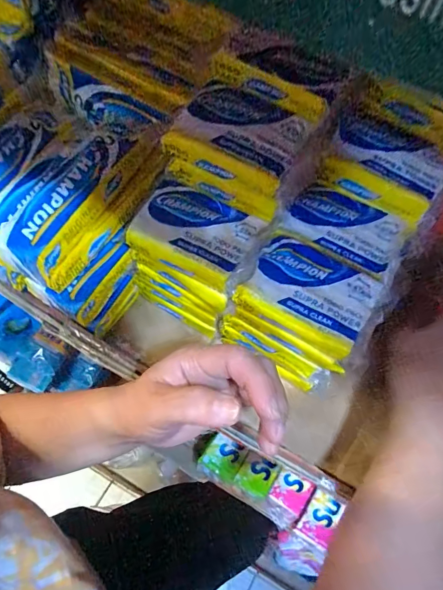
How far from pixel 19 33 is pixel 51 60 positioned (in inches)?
1.15

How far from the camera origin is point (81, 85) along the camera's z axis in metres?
0.344

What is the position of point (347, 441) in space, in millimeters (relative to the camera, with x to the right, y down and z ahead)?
(104, 129, 315)

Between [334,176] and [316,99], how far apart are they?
0.055 metres

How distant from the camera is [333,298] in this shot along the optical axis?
0.886ft

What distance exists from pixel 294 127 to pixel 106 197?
13.7 centimetres

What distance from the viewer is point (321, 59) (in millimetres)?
277

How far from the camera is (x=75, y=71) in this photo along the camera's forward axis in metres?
0.348

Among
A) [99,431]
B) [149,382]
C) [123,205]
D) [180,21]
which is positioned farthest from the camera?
[180,21]

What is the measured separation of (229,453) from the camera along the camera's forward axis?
501mm

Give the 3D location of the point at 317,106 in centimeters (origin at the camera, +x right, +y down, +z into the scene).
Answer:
(6.0, -11.6, 29.0)

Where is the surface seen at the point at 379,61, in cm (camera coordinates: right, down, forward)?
(9.3, -13.5, 28.0)

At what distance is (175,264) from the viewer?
0.937 feet

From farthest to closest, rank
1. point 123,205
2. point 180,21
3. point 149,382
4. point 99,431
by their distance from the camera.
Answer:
point 180,21
point 123,205
point 99,431
point 149,382

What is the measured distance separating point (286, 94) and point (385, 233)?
11.7 centimetres

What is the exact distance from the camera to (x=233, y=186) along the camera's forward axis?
28.8 cm

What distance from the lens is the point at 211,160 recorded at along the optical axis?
0.282 m

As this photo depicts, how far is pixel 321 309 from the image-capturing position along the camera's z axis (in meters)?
0.265

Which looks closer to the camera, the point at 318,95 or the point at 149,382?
the point at 149,382

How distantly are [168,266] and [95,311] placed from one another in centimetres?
6.7

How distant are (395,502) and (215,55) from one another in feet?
1.064

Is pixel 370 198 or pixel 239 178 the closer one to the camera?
pixel 239 178

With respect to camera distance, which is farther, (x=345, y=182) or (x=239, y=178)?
(x=345, y=182)
